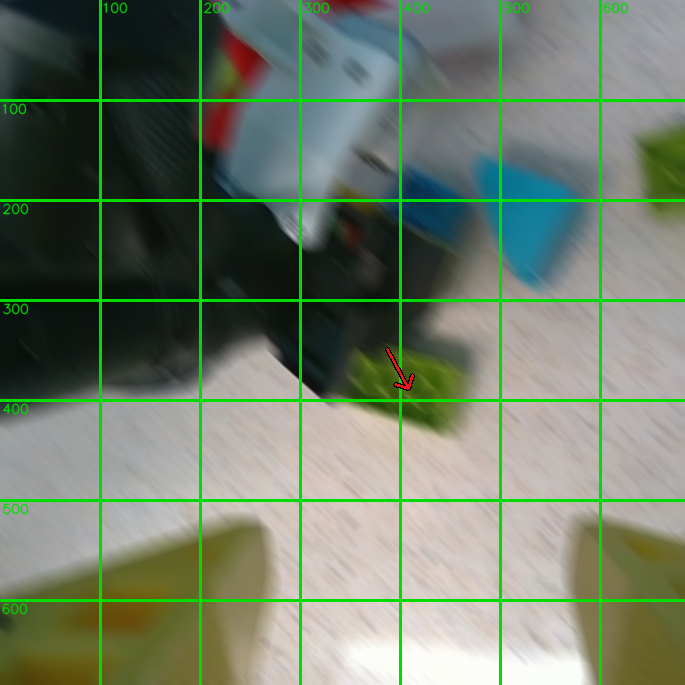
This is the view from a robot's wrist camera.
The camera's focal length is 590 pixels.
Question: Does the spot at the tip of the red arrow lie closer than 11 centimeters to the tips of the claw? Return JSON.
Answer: {"answer": false}

